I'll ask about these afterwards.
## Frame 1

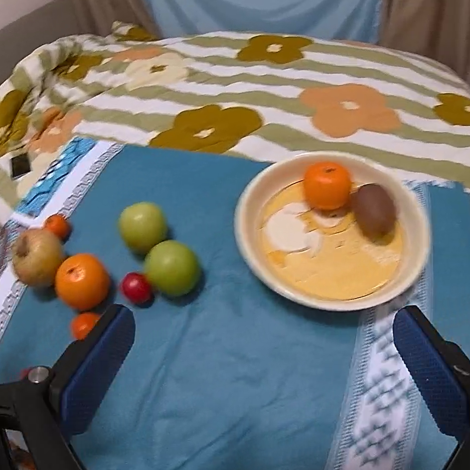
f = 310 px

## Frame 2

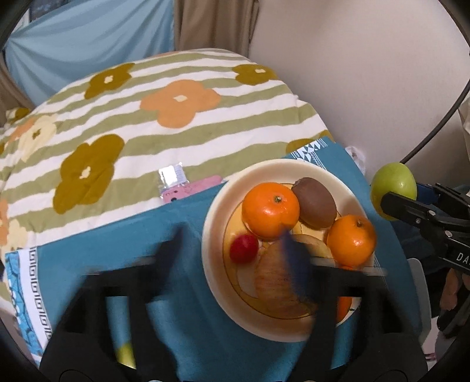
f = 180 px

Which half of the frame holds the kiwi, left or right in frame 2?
Right.

